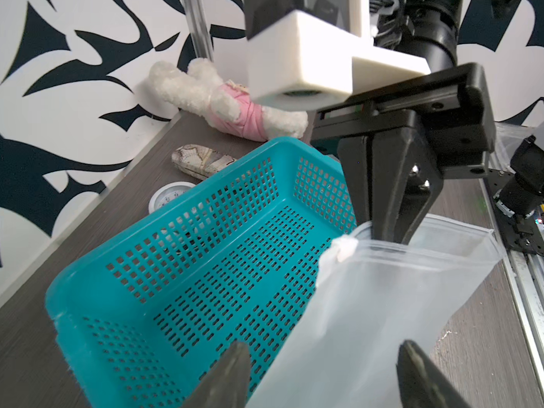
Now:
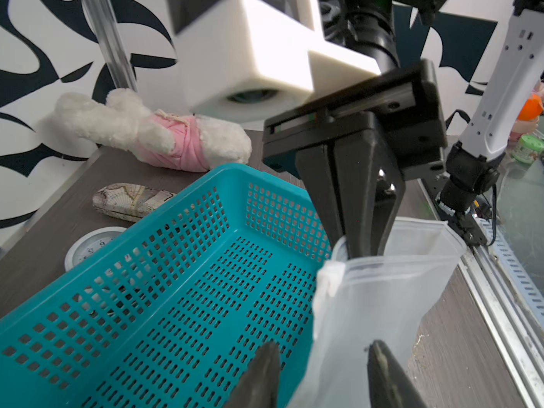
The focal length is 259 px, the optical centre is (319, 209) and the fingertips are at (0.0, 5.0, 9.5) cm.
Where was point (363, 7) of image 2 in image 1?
[428, 0]
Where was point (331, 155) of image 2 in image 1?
[369, 147]
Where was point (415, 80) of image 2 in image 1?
[461, 83]
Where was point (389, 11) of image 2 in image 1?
[457, 3]
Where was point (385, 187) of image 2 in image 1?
[419, 182]
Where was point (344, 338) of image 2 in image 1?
[352, 308]
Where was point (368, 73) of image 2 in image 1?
[415, 73]
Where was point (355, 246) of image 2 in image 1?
[379, 232]
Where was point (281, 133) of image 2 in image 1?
[330, 119]
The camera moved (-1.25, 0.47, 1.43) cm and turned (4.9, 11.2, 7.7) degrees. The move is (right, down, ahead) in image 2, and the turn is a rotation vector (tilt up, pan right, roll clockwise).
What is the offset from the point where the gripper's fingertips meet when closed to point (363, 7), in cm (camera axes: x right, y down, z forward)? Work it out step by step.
Same point in image 1: (428, 0)
Lens distortion: small, but non-square pixels can throw off triangulation
Estimated depth ≈ 15.7 cm
Right of the camera ≈ 2.7 cm
Down from the camera ≈ -11.5 cm
Offset = (right, down, depth) - fingertips = (2.7, -11.5, 15.7) - (0.0, 5.0, 9.5) = (2.7, -16.5, 6.2) cm
If I closed now, would that point be between the fingertips? no
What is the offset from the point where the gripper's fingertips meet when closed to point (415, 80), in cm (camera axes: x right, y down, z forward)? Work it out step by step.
Same point in image 1: (461, 83)
Lens distortion: small
With the camera's turn undone = (461, 83) rotated by (-4.9, -11.2, -7.7) degrees = (383, 105)
Shift in x = 383 - 415 = -32 px
Pixels from centre = 383 - 319 = 64 px
Depth = (focal length · move right - pixels from centre · move ahead) / shift = (259 · (-1.25) - 64 · 1.43) / (-32) = (-323.75 - 91.52) / (-32) = -415.27 / (-32) = 13.0 cm
Right of the camera ≈ 4.8 cm
Down from the camera ≈ -6.1 cm
Offset = (right, down, depth) - fingertips = (4.8, -6.1, 13.0) - (0.0, 5.0, 9.5) = (4.8, -11.1, 3.5) cm
If I closed now, would that point be between the fingertips? no
